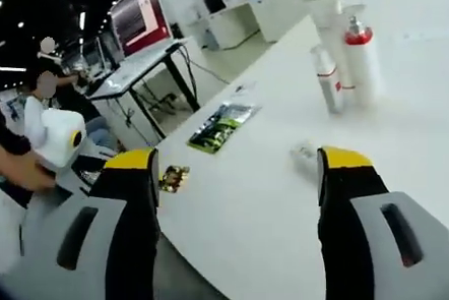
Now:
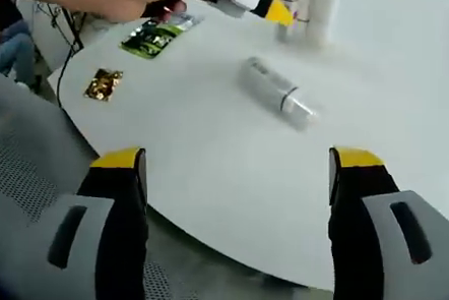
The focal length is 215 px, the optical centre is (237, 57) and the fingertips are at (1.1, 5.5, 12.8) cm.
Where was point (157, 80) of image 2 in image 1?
[221, 174]
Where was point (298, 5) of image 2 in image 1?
[337, 76]
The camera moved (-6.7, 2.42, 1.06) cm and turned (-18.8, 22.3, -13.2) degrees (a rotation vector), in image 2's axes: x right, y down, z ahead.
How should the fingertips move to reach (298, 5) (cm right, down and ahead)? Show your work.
Same point in image 1: (337, 76)
Lens distortion: too large to triangulate
Depth by eye ≈ 32.8 cm
Right of the camera ≈ 9.6 cm
Down from the camera ≈ -8.2 cm
From the fingertips = (right, down, depth) - fingertips = (9.6, -8.2, 32.8) - (1.1, 5.5, 12.8) = (8.5, -13.7, 20.0) cm
Is that point where the fingertips would close? no
